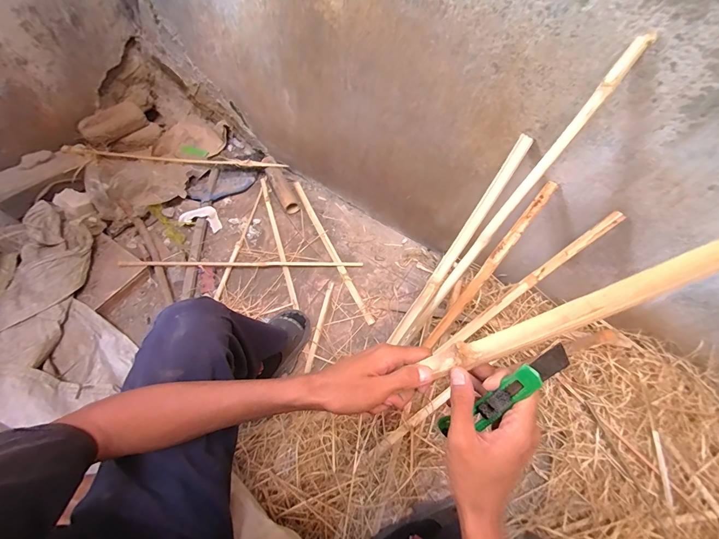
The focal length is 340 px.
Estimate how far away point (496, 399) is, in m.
0.317
